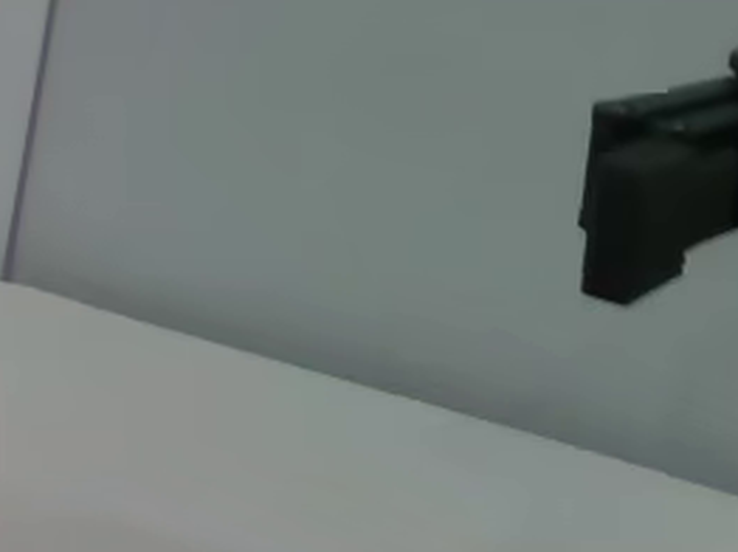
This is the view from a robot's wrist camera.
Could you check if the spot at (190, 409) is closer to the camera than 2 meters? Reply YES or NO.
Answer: YES
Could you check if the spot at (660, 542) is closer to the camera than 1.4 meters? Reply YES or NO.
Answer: YES
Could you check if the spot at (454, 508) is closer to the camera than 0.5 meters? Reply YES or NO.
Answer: NO
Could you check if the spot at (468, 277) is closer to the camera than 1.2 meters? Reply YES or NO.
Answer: YES
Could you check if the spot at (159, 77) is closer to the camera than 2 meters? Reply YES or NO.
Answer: YES
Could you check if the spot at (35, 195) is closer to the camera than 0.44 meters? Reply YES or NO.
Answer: NO
